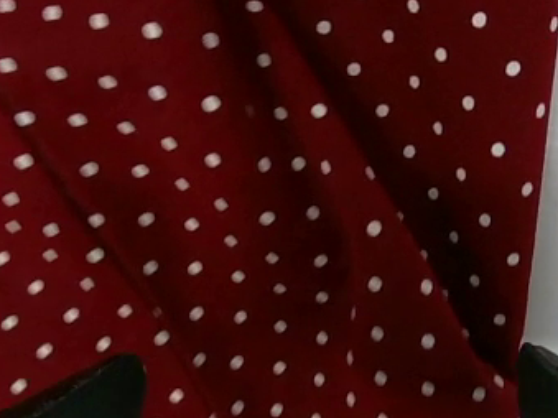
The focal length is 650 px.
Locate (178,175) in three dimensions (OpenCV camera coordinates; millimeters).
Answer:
(-26, -8, 175)

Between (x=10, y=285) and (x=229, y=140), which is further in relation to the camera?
(x=10, y=285)

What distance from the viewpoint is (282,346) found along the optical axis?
0.187 meters

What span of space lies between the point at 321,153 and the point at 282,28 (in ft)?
0.102

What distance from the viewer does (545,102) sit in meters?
0.152

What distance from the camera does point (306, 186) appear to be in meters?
0.172

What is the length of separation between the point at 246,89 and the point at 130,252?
55 mm

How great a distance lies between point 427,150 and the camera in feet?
0.536

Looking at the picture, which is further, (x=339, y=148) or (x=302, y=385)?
(x=302, y=385)

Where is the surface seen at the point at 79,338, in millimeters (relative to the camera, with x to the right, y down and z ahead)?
(-58, 38, 194)

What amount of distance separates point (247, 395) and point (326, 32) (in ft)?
0.339

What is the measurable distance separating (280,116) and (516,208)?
0.064 meters

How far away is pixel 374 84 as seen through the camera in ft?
0.534

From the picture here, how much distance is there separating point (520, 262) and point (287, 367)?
0.240ft

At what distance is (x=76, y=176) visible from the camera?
0.181 m

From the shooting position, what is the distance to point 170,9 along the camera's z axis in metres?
0.163

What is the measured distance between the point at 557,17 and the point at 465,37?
21mm

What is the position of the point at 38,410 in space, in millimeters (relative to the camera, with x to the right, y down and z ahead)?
(-39, 33, 107)

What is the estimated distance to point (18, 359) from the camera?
198 millimetres

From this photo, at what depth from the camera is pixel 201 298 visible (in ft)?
0.606

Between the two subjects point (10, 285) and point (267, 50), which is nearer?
point (267, 50)
